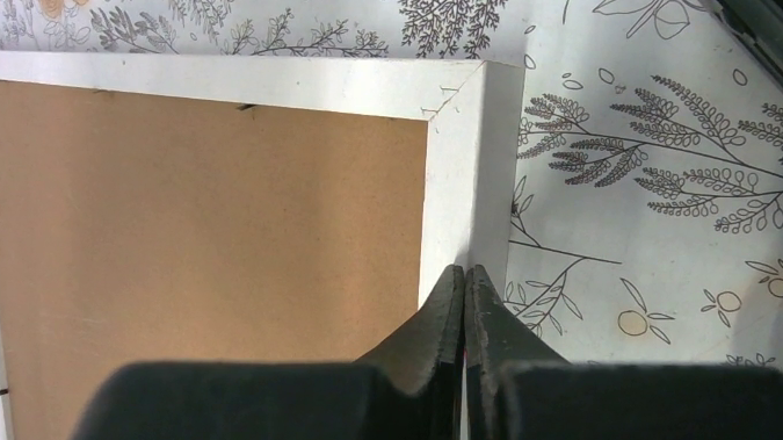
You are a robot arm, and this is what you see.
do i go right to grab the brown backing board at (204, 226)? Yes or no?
no
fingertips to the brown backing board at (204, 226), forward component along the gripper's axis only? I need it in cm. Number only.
6.3
